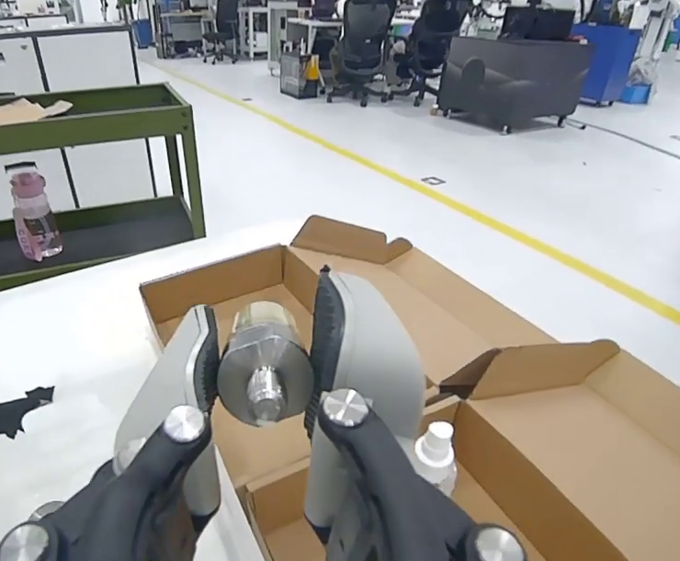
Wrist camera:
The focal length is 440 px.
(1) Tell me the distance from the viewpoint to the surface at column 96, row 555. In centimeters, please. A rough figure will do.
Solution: Around 6 cm.
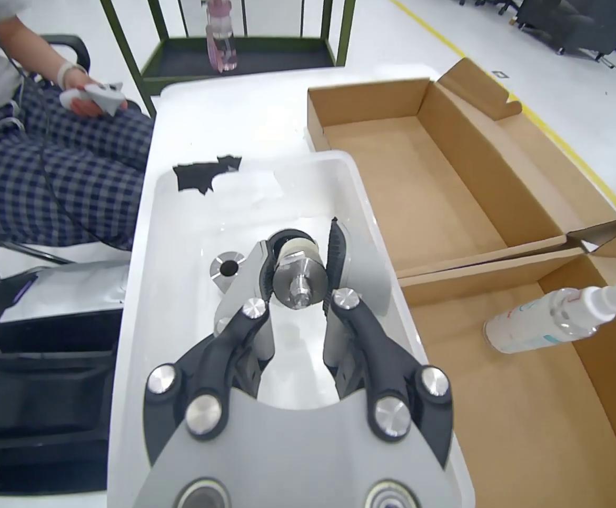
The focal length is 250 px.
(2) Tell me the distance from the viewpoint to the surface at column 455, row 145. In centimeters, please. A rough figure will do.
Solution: Around 36 cm.
